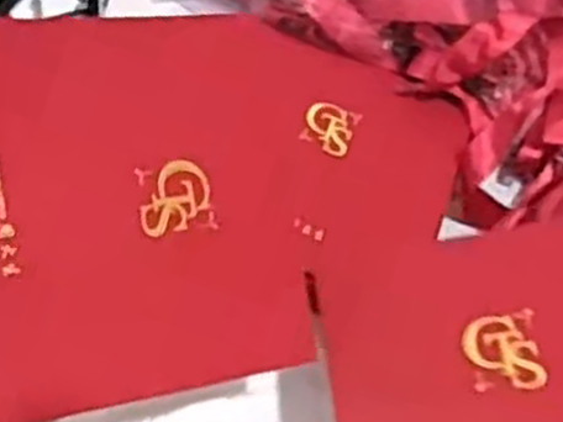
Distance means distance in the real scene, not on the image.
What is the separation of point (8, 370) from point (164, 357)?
0.195ft

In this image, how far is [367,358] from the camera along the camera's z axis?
0.401 meters

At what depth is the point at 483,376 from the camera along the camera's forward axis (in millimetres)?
391

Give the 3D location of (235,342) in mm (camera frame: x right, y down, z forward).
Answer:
(-18, 50, 352)

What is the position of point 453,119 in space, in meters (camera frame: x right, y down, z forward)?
(0.092, -0.051, 0.537)

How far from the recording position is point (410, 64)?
1.761ft

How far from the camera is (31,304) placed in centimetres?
31.0

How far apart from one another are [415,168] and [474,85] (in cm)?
5.6

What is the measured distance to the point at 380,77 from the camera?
0.540 meters

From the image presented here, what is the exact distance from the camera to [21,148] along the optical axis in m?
0.312

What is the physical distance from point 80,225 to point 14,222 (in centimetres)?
2.5

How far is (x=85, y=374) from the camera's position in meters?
0.324

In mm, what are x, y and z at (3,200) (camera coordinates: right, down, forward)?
(-95, -4, 306)

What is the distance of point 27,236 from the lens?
1.016 ft

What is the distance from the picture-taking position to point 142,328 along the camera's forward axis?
1.097 feet
